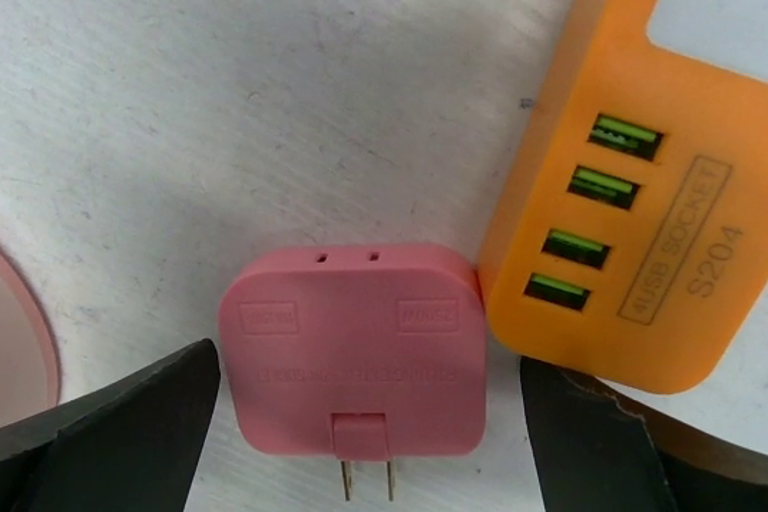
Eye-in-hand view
> Report the depth value at the pink plug adapter at (354, 346). (Unit: millimetres) Digits only.
135
> how much distance between gripper fingers and the orange power strip at (666, 181)
(Unit: millimetres) Digits only.
83
